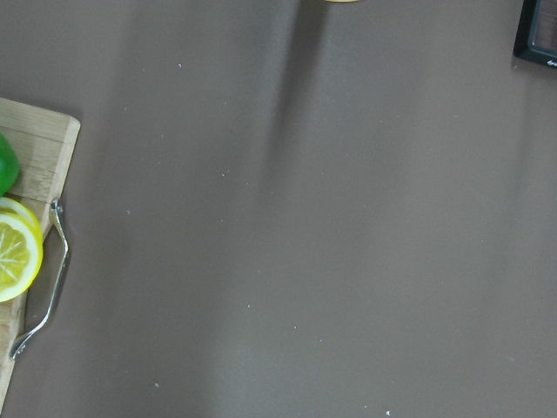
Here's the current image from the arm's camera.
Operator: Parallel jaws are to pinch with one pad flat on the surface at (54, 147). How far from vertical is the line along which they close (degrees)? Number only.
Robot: 2
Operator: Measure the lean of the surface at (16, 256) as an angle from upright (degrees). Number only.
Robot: 89
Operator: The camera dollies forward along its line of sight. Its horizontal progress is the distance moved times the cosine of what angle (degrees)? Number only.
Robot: 85
